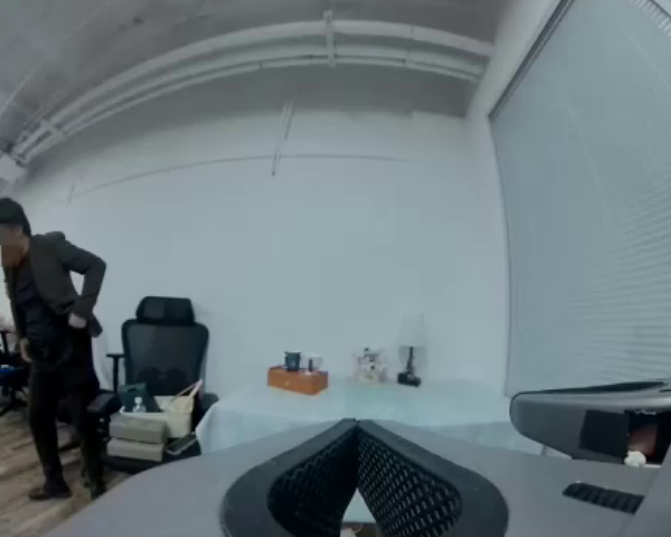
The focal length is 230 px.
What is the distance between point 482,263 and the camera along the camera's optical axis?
1.283 meters

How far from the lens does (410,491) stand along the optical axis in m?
0.055

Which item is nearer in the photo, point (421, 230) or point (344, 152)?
point (421, 230)

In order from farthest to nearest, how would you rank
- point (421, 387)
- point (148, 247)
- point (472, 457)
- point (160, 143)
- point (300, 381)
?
point (160, 143)
point (148, 247)
point (421, 387)
point (300, 381)
point (472, 457)

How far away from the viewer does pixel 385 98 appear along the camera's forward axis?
163.4 cm

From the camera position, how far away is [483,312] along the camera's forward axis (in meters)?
1.185

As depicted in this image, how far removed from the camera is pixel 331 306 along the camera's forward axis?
1.305 m

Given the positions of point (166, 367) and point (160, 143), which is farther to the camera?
point (160, 143)

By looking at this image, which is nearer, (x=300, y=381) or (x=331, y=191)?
(x=300, y=381)

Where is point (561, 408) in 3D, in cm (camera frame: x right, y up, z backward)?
(11.9, -6.9, -7.7)

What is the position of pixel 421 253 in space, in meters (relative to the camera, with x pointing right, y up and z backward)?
(0.502, 0.095, -1.332)

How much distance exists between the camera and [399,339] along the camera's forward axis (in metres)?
1.151

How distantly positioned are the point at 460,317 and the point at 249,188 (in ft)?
5.095

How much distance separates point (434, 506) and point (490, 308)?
1.347m

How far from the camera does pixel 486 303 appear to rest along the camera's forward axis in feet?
3.785

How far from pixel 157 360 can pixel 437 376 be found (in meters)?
1.631

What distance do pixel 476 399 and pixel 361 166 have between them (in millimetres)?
1466

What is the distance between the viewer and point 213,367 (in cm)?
128.2

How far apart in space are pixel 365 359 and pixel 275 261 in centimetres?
76.7

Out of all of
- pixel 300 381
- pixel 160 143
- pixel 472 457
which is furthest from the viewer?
pixel 160 143

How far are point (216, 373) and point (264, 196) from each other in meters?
1.153

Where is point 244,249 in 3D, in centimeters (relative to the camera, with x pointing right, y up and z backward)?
(-56.0, 12.8, -142.7)

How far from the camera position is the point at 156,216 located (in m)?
1.558
